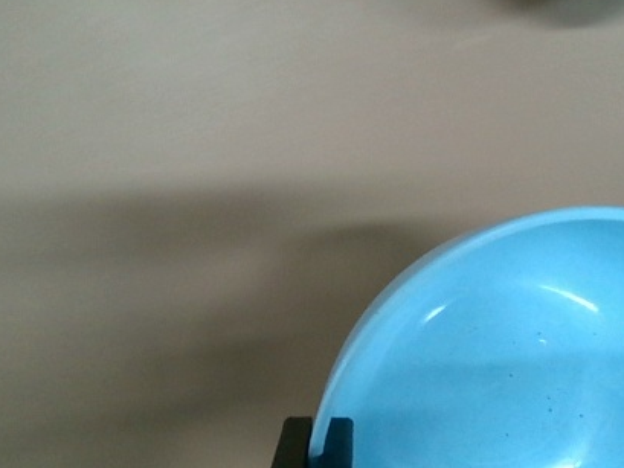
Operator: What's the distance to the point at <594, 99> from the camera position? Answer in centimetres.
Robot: 27.5 cm
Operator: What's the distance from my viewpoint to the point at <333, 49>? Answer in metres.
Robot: 0.252 m
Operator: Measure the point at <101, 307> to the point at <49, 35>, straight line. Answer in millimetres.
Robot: 110 mm
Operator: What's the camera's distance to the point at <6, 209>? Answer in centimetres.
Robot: 24.3 cm
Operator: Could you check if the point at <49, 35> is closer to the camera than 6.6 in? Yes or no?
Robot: No
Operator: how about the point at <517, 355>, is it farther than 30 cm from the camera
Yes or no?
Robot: No
